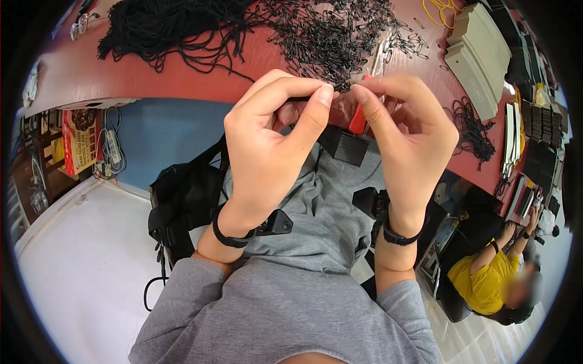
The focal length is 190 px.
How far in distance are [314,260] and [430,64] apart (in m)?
0.345

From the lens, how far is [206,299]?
0.186 m

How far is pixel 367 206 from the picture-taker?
0.216m

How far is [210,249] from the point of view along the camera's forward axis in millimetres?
251

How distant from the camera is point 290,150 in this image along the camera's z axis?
12.3 cm

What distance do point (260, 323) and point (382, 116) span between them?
0.218 metres

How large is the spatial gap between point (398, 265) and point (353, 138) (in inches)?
8.82

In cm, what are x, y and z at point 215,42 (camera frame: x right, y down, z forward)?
(-7.6, -14.1, 13.1)

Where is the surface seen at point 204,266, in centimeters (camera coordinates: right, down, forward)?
(-12.7, 11.6, 23.1)

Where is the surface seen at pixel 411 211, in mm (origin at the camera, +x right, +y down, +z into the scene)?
(106, 22, 141)

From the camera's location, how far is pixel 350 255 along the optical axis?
0.412 m

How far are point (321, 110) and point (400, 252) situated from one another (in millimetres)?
256

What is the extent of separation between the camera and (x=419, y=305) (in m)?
0.190

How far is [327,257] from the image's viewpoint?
31.8 centimetres

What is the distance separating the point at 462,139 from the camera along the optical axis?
0.179m

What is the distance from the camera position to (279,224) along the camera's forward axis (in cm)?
23.5
